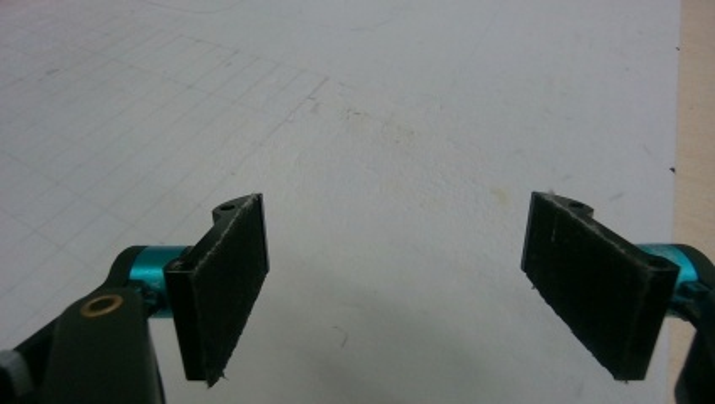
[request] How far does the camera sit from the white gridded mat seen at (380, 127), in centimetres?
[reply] 20.7 centimetres
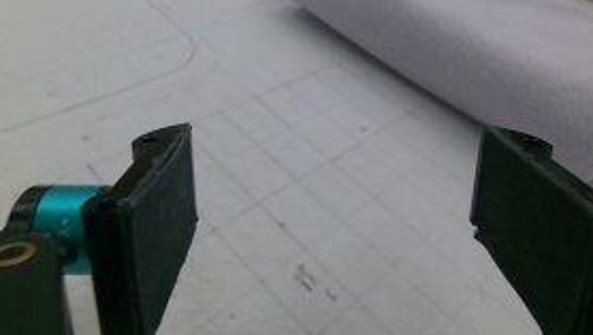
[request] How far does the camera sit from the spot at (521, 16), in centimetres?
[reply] 25.1 centimetres
